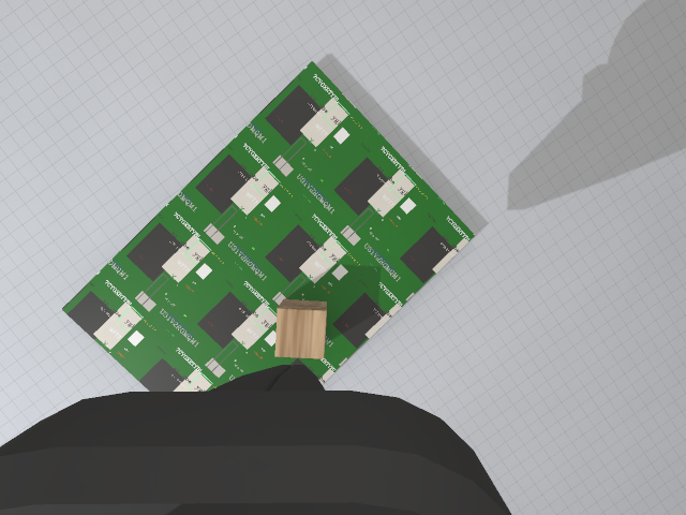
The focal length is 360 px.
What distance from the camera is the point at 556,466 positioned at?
0.792ft

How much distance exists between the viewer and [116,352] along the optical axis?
215mm

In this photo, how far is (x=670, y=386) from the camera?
0.241 meters

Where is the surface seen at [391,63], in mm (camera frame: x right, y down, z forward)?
(30, -118, 220)

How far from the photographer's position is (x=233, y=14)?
214mm

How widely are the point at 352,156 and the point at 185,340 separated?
0.487ft

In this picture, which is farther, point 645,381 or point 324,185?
point 645,381

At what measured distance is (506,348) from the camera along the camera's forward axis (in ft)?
0.770

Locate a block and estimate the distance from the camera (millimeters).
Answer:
(301, 329), 192 millimeters

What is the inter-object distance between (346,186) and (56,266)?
18.3 centimetres

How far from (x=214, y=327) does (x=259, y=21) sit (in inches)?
7.27

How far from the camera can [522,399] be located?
23.7 centimetres

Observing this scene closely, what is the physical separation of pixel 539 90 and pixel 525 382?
0.611 feet

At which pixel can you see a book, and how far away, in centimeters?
(271,245), 21.5 centimeters

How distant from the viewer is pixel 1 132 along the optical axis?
0.699 feet

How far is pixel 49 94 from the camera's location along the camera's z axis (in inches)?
8.39

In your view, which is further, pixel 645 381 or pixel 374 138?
pixel 645 381

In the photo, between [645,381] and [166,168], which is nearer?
[166,168]

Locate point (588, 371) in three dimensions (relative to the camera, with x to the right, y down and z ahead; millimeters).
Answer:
(162, 75, 238)
